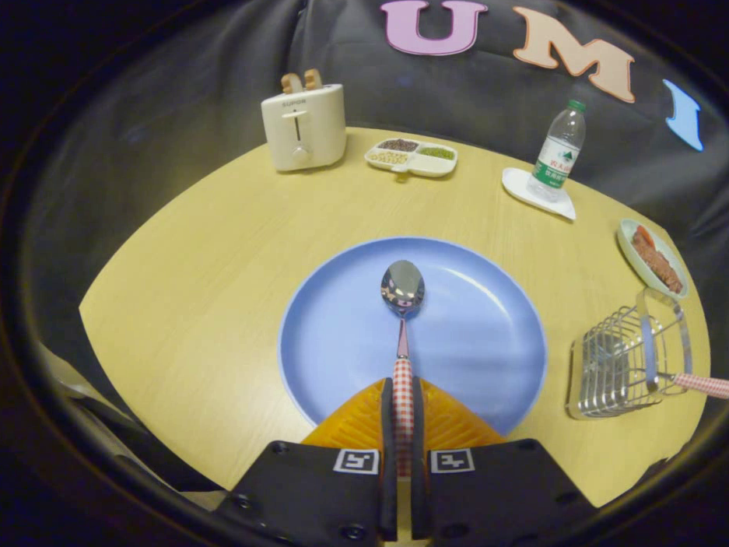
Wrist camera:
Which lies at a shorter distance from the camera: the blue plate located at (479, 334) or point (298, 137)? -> blue plate located at (479, 334)
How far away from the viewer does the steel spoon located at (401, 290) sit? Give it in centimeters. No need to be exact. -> 21
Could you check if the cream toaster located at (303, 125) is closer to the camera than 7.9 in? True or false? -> False
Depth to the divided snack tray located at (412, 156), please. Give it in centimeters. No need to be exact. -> 40
